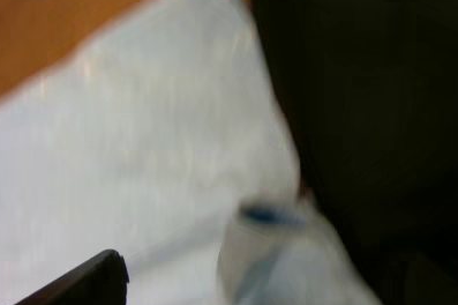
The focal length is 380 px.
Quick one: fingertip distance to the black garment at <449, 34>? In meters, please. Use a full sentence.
The gap from the gripper tips to the black garment at <449, 34> is around 0.127 m.
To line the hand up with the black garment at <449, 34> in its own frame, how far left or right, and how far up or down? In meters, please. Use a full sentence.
The gripper should go 0.077 m to the right and 0.044 m up.
